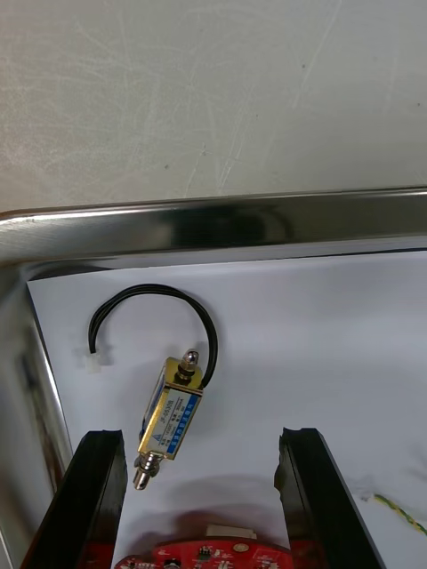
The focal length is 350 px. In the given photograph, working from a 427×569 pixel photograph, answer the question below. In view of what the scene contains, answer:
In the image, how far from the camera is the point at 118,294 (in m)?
0.115

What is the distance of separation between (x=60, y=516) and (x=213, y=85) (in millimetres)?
115

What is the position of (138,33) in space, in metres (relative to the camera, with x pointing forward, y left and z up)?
(0.096, 0.019, 0.068)

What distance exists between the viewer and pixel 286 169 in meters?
0.109

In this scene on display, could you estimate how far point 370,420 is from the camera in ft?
0.449

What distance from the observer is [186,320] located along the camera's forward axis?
12.0 cm

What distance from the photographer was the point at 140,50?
9.8 centimetres

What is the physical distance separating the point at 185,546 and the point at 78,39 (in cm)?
17.7

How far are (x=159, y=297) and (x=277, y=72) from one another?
7.7cm

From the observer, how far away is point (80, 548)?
0.067 meters

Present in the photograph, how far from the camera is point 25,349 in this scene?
4.51 inches

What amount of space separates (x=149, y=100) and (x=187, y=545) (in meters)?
0.159

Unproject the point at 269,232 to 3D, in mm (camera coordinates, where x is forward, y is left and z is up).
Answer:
(85, -15, 10)

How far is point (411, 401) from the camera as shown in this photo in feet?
0.443

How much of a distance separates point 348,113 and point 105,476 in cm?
12.1

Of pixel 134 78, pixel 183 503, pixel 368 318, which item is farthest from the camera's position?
pixel 183 503

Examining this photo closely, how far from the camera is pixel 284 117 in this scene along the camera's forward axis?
10.4 cm

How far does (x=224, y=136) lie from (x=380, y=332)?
0.087 metres

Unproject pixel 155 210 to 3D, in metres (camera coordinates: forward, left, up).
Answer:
(0.082, 0.012, 0.015)

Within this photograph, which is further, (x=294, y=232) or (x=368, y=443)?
(x=368, y=443)

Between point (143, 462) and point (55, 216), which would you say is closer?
point (55, 216)

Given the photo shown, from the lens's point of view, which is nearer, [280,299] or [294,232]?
[294,232]

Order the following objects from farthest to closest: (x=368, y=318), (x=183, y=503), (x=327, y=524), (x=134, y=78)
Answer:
1. (x=183, y=503)
2. (x=368, y=318)
3. (x=134, y=78)
4. (x=327, y=524)
